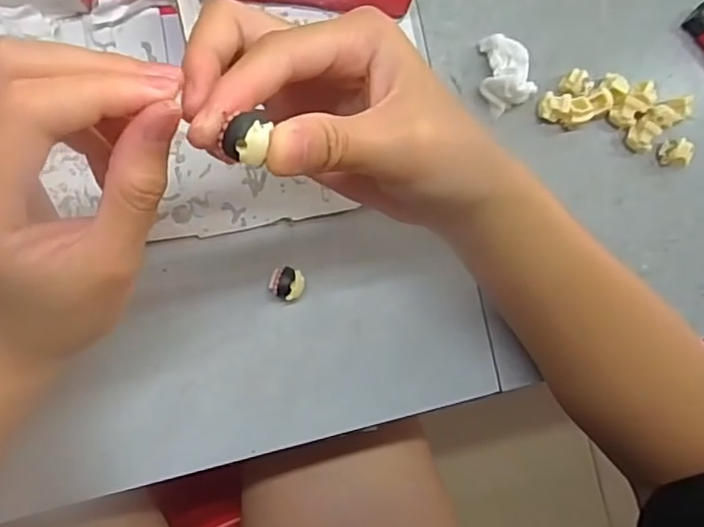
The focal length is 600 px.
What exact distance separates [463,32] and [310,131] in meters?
0.19

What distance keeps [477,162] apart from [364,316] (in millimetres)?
111

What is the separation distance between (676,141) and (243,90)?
0.28 m

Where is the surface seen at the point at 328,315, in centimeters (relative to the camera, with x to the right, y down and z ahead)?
(-1.3, 2.8, 31.6)

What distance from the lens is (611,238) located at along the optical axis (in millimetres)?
363

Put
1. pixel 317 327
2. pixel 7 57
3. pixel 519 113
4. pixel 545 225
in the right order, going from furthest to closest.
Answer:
pixel 519 113 > pixel 317 327 > pixel 545 225 > pixel 7 57

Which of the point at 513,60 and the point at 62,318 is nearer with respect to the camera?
the point at 62,318

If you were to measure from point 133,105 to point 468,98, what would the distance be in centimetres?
22.0

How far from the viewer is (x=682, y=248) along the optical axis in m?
0.37

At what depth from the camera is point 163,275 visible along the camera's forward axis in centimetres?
29.1

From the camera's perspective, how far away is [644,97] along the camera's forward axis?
0.35m

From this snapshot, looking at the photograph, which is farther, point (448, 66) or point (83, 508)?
point (83, 508)

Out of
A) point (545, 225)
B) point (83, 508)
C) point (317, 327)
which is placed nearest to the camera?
point (545, 225)

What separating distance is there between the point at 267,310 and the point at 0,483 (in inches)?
5.79

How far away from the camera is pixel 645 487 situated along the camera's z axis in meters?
0.34

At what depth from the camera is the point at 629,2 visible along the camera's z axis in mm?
370

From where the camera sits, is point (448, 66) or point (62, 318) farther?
point (448, 66)

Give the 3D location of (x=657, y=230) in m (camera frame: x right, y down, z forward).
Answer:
(0.174, -0.018, 0.367)

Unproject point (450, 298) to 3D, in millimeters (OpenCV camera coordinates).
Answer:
(53, 19, 334)

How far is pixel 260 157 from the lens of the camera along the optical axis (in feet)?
0.59

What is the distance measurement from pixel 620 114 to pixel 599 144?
18mm

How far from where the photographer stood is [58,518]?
423mm

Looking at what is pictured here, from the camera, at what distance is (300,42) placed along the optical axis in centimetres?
19.6
